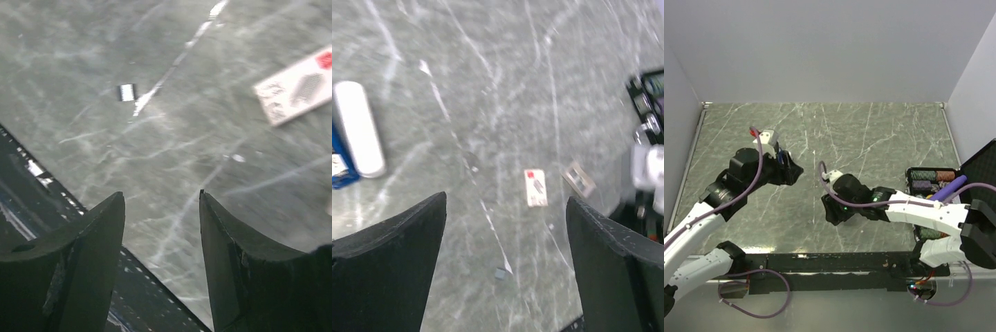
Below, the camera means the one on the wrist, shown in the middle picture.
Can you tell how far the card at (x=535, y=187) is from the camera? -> 39.1 cm
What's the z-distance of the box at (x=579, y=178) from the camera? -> 44.6 cm
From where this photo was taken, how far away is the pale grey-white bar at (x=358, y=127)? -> 29.2 cm
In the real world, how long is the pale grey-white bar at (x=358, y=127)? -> 10.9 cm
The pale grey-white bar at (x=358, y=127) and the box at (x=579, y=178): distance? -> 32.1 cm
